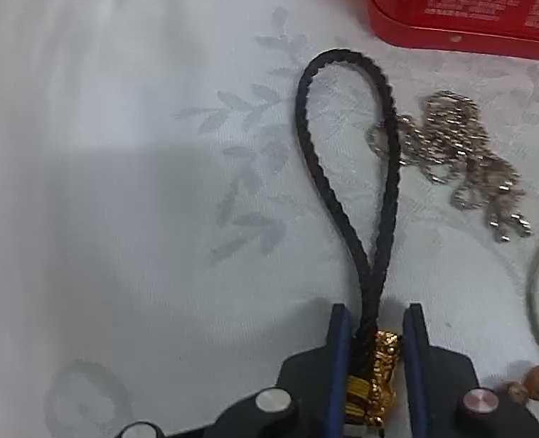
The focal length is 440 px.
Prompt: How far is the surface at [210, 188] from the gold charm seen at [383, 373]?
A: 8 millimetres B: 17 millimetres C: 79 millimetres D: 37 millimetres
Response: C: 79 millimetres

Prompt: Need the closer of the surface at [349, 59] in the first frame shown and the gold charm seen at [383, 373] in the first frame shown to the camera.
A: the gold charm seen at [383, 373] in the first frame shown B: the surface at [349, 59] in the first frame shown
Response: A: the gold charm seen at [383, 373] in the first frame shown

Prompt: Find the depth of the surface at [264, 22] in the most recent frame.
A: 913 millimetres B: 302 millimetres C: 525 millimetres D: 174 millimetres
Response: D: 174 millimetres

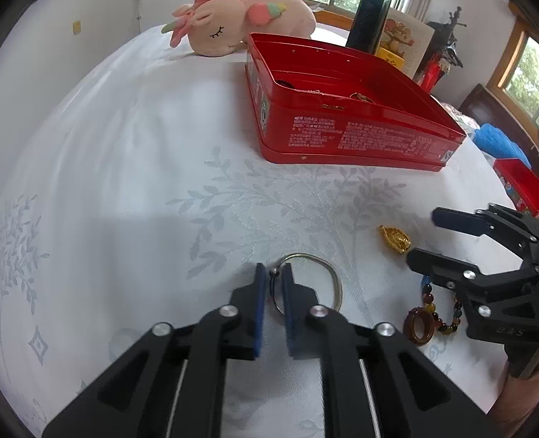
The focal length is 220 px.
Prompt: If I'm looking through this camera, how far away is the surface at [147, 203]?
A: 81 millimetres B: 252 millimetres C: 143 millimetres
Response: C: 143 millimetres

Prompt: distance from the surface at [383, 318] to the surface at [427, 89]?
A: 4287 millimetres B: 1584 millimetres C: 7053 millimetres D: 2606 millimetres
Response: D: 2606 millimetres

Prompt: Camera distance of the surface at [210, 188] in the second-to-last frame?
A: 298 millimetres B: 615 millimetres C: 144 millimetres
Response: C: 144 millimetres

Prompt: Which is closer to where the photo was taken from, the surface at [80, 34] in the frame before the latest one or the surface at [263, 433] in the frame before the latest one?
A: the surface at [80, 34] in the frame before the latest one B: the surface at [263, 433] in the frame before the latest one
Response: B: the surface at [263, 433] in the frame before the latest one

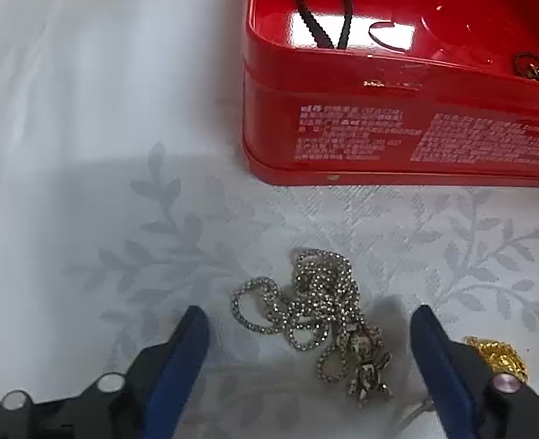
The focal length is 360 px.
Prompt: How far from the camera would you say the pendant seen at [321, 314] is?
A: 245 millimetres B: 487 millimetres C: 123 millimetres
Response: C: 123 millimetres

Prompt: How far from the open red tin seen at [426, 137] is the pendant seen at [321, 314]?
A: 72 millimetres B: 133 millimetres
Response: A: 72 millimetres

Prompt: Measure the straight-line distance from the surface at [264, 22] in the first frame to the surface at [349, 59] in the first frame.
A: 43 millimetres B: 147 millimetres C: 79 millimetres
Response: A: 43 millimetres

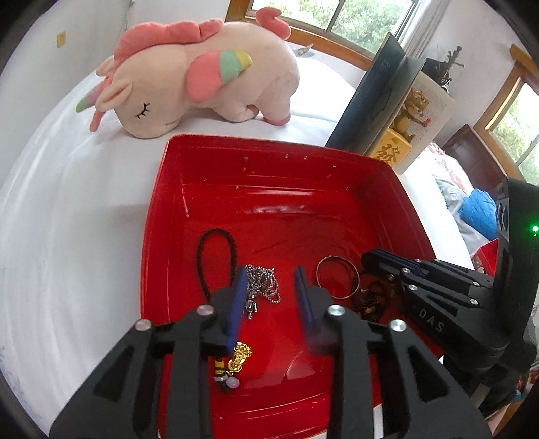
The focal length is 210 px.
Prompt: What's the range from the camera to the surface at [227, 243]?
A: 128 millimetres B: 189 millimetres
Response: B: 189 millimetres

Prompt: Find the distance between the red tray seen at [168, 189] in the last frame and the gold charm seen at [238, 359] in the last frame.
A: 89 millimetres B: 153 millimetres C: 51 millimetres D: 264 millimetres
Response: B: 153 millimetres

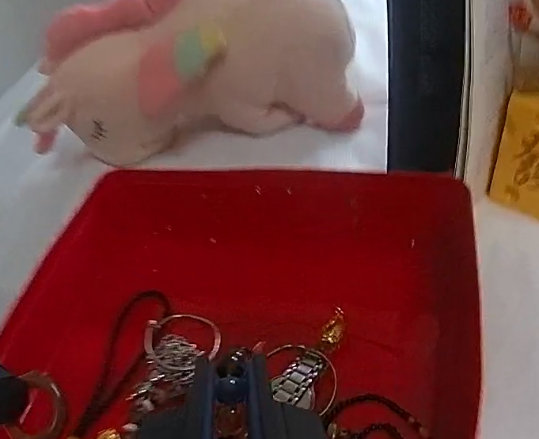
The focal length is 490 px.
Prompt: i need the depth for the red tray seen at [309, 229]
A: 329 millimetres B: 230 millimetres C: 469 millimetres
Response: A: 329 millimetres

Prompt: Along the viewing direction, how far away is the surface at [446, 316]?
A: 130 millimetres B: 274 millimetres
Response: B: 274 millimetres

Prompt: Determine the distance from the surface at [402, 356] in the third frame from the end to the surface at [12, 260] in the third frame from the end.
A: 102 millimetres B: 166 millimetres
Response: B: 166 millimetres

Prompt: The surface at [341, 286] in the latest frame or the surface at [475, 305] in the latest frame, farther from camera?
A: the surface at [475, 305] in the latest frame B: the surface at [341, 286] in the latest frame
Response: B: the surface at [341, 286] in the latest frame

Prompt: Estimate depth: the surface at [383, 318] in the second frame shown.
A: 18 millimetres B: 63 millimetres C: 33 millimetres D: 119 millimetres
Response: D: 119 millimetres

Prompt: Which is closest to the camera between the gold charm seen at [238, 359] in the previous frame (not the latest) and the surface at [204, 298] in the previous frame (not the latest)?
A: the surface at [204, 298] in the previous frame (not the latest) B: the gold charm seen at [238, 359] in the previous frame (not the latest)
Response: B: the gold charm seen at [238, 359] in the previous frame (not the latest)

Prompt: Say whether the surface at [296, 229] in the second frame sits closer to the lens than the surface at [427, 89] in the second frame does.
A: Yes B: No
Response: A: Yes

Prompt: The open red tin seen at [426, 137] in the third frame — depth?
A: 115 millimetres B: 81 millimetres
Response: A: 115 millimetres

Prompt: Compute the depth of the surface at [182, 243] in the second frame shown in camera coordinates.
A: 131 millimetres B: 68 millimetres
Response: A: 131 millimetres

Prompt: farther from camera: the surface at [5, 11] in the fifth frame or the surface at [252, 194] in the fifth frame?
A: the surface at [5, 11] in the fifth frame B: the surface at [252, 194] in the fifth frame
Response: A: the surface at [5, 11] in the fifth frame

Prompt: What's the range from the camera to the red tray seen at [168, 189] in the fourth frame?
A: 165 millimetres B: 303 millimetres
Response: A: 165 millimetres

